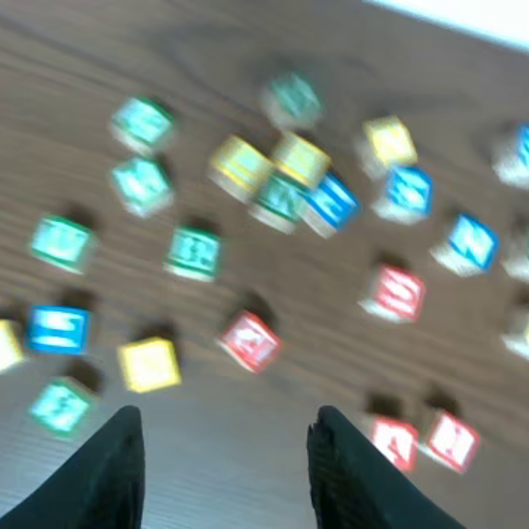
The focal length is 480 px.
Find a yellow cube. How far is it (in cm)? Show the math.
Location: (147, 357)
Endpoints: (123, 371), (175, 358)
Size in pixels = √((175 - 123)² + (371 - 358)²) = 54 px
True size ≈ 3.5 cm
Distance from the camera = focal length · true size / size in pixels = 480 · 3.5 / 54 = 31.1 cm
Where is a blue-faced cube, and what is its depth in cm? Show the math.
Location: (59, 335)
Endpoints: (29, 327), (89, 333)
Size in pixels = √((89 - 29)² + (333 - 327)²) = 60 px
True size ≈ 4.0 cm
Distance from the camera = focal length · true size / size in pixels = 480 · 4.0 / 60 = 32.0 cm
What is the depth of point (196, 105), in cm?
39.2
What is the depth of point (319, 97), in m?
0.41
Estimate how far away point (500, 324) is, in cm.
38.8
